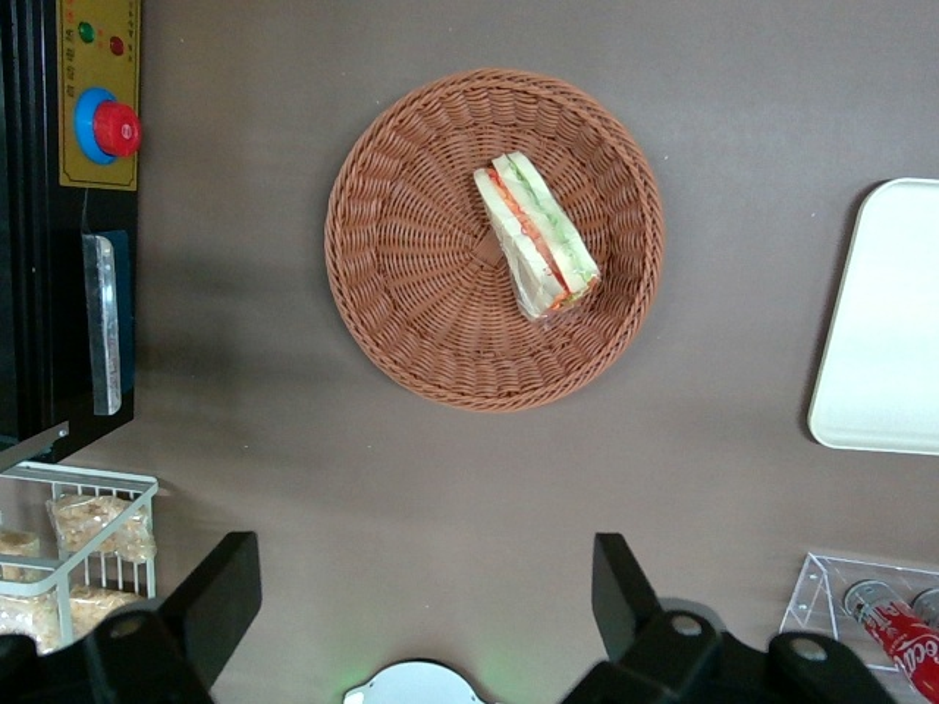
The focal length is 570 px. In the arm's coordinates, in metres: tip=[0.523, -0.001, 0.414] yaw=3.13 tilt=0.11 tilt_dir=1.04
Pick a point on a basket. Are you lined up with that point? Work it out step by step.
Basket: pixel (426, 264)
Spot straight below the gripper: (479, 308)
Gap right in the image ≈ -0.050 m
Gap up in the image ≈ 0.042 m
Image right, in the arm's axes = (cos(yaw), sin(yaw)) = (cos(3.13), sin(3.13)) = (-1.000, 0.012)
Image up, in the arm's axes = (-sin(yaw), cos(yaw)) = (-0.012, -1.000)
Move = gap right · image right + gap up · image up = -0.050 · (-1.000, 0.012) + 0.042 · (-0.012, -1.000) = (0.049, -0.043) m
Goal = tip + move = (0.523, -0.001) + (0.049, -0.043) = (0.572, -0.044) m
Length of the move = √(0.049² + (-0.043)²) = 0.065 m
Lined up (within 0.02 m)? 0.065 ≥ 0.02, so no
